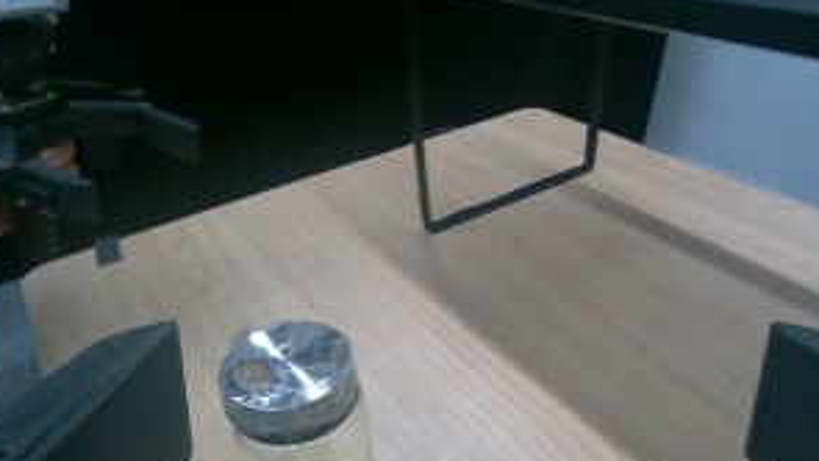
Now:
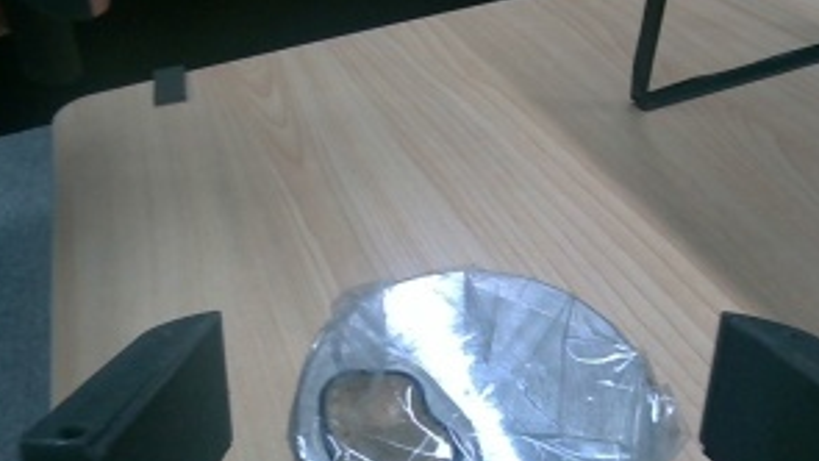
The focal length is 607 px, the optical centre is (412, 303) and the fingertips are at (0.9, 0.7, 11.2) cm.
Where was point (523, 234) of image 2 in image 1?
[356, 319]
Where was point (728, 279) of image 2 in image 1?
[476, 327]
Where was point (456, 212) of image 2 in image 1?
[314, 311]
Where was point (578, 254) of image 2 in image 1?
[391, 325]
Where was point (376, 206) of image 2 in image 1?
[262, 314]
